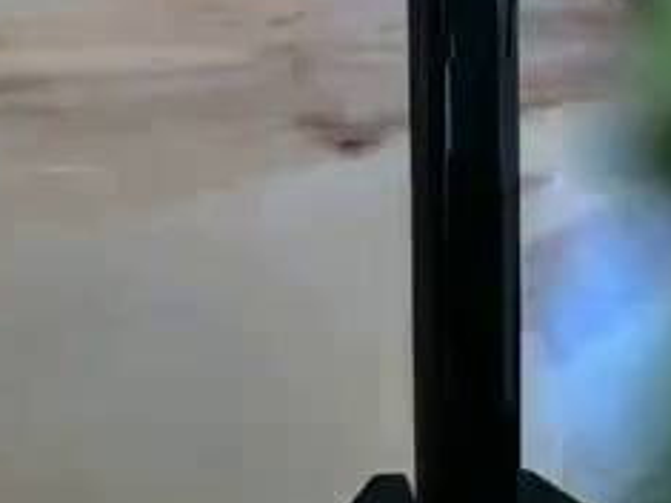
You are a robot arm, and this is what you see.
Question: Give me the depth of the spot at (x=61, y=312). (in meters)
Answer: About 0.200 meters from the camera.

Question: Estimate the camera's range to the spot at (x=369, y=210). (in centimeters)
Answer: About 29.6 centimeters from the camera.

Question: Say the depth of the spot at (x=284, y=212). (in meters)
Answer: I'd say 0.267 meters.

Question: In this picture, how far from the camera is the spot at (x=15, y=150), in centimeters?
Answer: 21.3 centimeters.

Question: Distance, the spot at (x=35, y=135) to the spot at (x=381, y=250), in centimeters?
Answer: Best guess: 11.3 centimeters.

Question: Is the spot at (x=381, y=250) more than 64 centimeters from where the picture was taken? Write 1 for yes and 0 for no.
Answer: 0

